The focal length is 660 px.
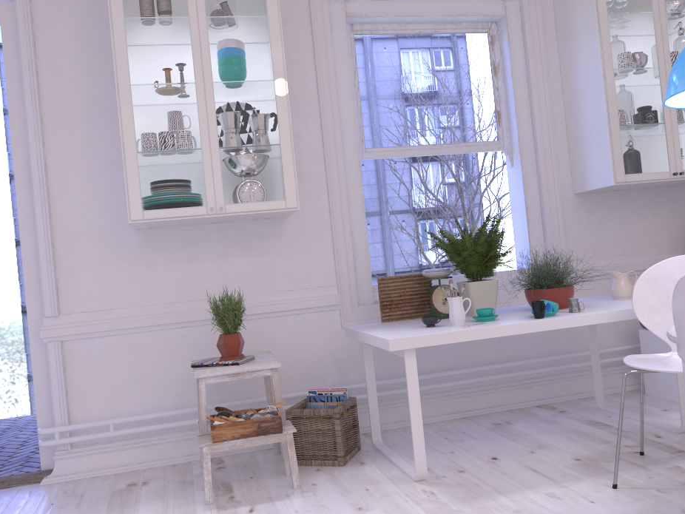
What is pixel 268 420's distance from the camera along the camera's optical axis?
2784 millimetres

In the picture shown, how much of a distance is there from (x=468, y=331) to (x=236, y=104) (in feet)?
5.08

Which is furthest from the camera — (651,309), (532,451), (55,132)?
(55,132)

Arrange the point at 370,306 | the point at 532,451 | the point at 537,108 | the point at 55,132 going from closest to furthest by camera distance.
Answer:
the point at 532,451
the point at 55,132
the point at 370,306
the point at 537,108

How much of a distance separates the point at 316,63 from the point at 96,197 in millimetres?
1407

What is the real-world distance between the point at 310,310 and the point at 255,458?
830 mm

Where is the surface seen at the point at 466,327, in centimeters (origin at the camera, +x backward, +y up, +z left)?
(-287, -31, -54)

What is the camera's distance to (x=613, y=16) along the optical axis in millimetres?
3734

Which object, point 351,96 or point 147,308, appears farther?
point 351,96

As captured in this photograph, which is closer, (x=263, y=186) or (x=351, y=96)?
(x=263, y=186)

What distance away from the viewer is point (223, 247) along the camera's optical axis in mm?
3551

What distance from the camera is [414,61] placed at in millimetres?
4017

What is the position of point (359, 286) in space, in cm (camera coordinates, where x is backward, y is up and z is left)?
(-377, -17, -10)

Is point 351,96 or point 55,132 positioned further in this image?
point 351,96

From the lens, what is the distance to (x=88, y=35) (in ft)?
11.2

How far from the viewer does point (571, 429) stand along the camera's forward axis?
334 cm

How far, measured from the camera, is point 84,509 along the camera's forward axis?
2812 mm

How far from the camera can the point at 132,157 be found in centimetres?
307

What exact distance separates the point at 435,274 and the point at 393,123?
1.10 meters

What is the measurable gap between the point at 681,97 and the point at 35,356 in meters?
3.19

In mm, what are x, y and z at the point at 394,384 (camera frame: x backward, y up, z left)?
(-3761, -727, -298)

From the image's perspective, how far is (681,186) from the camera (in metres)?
4.28

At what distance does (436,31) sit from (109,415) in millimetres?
2920
